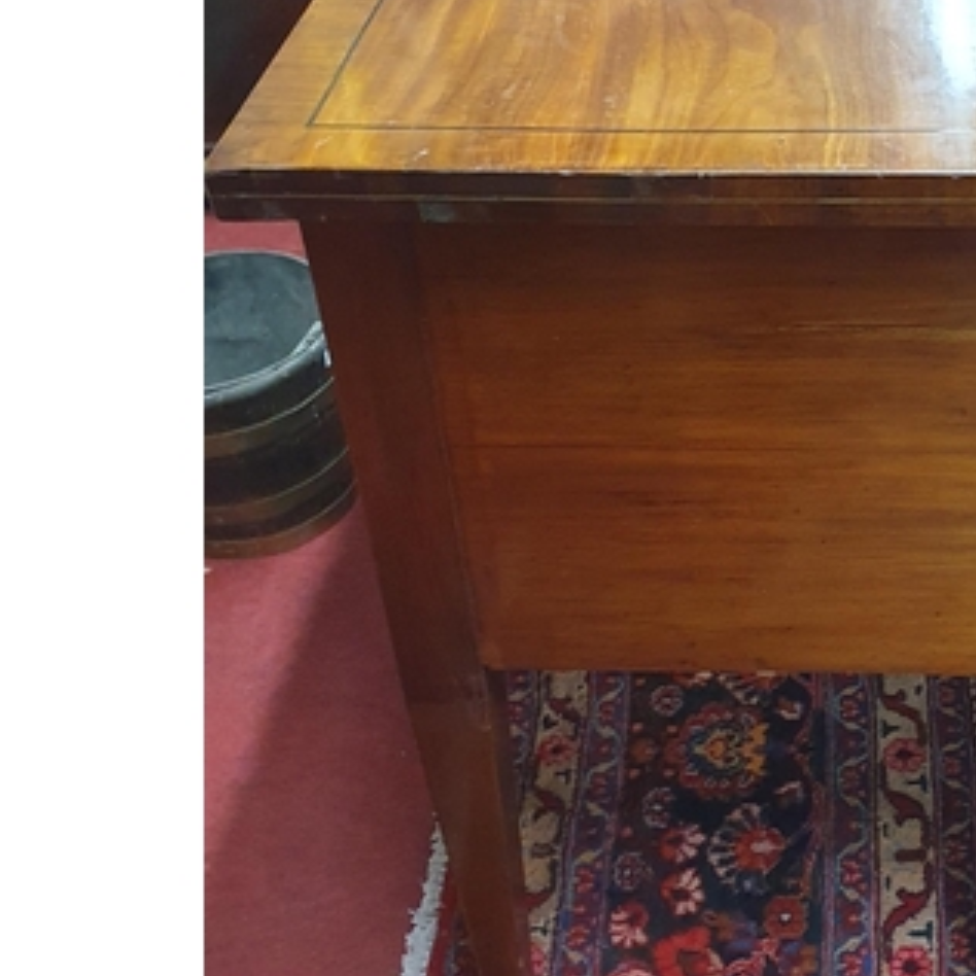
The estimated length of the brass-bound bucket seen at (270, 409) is 39 cm.
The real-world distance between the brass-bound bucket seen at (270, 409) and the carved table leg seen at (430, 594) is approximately 101 cm.
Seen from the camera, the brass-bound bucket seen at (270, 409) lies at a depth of 288 cm.
